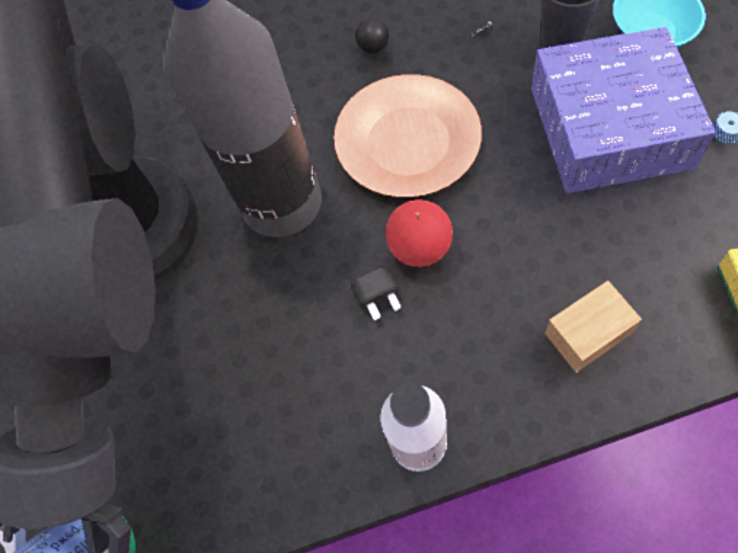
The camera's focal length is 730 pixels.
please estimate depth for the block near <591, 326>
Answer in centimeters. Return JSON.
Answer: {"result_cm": 65.5}
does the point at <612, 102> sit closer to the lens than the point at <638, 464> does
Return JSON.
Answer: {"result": true}
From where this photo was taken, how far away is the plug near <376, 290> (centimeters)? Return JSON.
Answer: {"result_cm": 70.8}
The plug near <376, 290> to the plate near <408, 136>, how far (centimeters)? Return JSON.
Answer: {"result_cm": 19.7}
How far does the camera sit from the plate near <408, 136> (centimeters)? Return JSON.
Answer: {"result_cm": 80.2}
